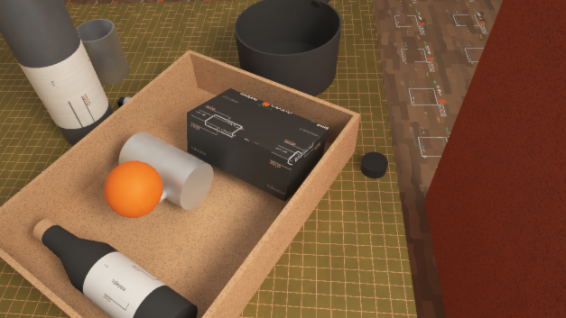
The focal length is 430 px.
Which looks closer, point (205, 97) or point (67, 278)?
point (67, 278)

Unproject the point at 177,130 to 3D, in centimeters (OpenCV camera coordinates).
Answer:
(-16.8, -4.6, 67.4)

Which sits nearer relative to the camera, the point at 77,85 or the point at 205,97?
the point at 77,85

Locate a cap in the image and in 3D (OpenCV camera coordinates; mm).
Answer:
(374, 165), at (123, 9, 601)

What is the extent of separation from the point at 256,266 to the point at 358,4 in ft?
2.070

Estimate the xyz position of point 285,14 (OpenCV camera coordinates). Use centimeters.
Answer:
(0.3, -25.6, 77.0)

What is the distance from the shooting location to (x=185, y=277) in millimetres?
513

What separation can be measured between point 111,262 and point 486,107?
0.853 m

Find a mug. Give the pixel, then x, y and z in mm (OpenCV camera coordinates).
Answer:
(172,168), at (-141, 12, 538)

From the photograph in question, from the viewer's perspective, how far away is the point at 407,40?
2.033 m

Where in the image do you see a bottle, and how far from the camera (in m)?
(122,288), 0.441 m

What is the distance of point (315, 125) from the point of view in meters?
0.581

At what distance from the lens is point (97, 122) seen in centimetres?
64.3

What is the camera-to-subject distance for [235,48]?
81.4 centimetres

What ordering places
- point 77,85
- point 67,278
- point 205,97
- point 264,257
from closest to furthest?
point 264,257 → point 67,278 → point 77,85 → point 205,97

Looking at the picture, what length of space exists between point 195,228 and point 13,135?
377 mm

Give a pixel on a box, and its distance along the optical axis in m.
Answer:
[255,141], 0.533 m

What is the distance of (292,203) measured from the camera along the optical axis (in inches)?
19.39

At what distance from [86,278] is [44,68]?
0.284 metres

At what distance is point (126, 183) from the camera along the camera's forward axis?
46.6 cm

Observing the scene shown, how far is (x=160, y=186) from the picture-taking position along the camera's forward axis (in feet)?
1.625
